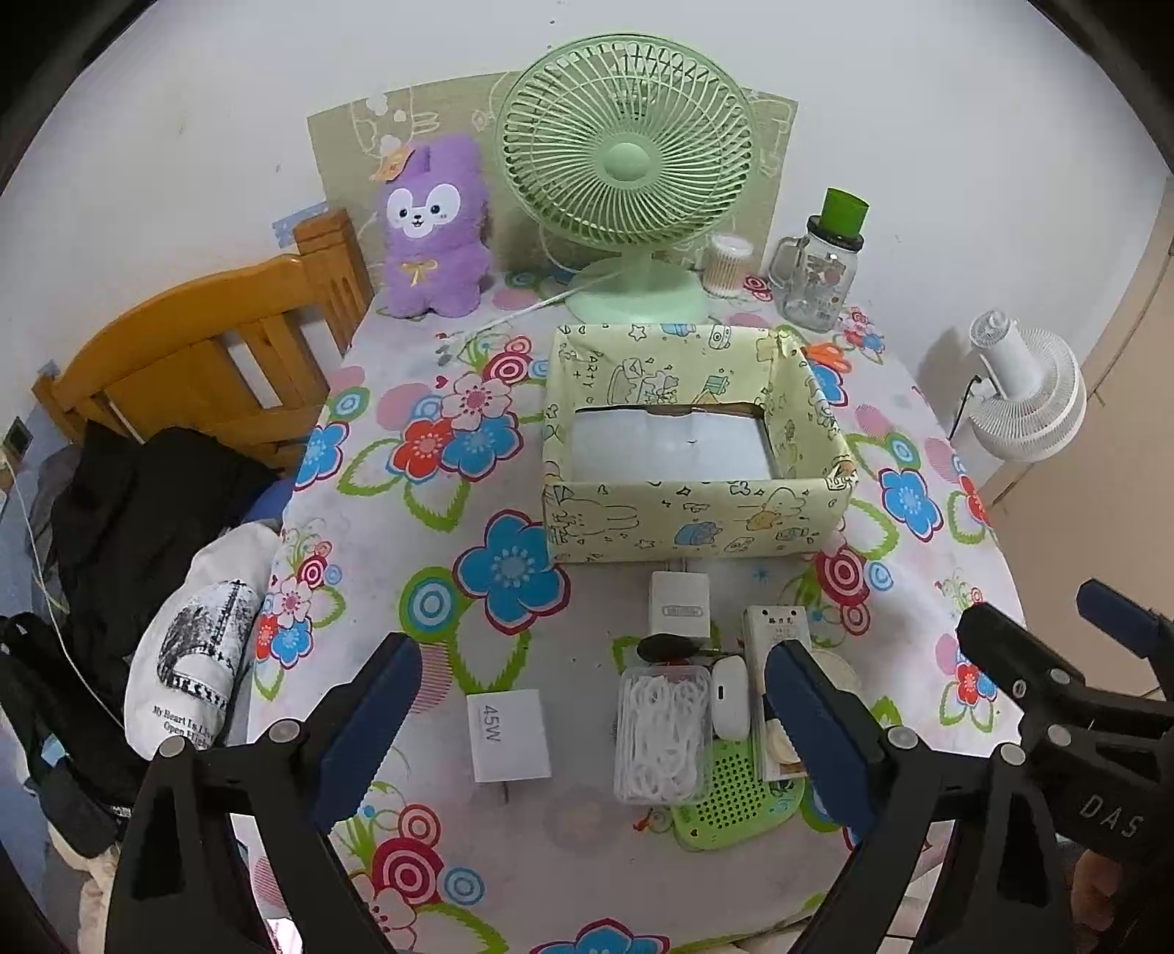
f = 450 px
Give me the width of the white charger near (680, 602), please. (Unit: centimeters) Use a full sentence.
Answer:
Width-wise, the white charger near (680, 602) comes in at 4.1 centimeters.
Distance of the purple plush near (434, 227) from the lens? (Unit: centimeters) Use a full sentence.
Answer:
The camera is separated from the purple plush near (434, 227) by 40.1 centimeters.
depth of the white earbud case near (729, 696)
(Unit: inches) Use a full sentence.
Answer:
From the viewpoint of this photo, the white earbud case near (729, 696) is 9.4 inches away.
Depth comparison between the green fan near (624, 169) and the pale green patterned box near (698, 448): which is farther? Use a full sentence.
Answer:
Between the green fan near (624, 169) and the pale green patterned box near (698, 448), the object deeper in the scene is the pale green patterned box.
